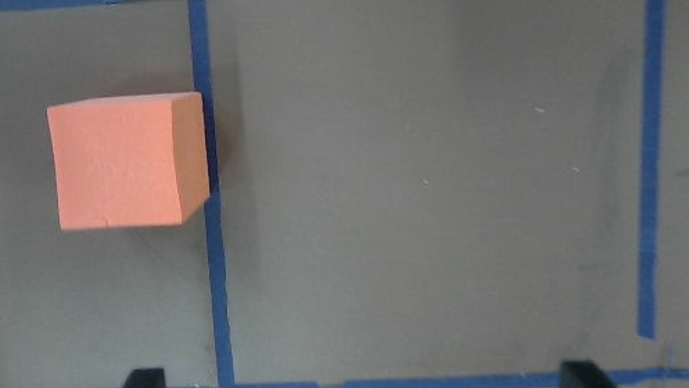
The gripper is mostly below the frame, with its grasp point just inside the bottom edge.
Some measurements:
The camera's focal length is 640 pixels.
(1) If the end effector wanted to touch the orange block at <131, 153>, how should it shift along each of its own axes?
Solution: Left: 0.097 meters, then up: 0.040 meters, then forward: 0.145 meters
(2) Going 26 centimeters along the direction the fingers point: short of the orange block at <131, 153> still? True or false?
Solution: False
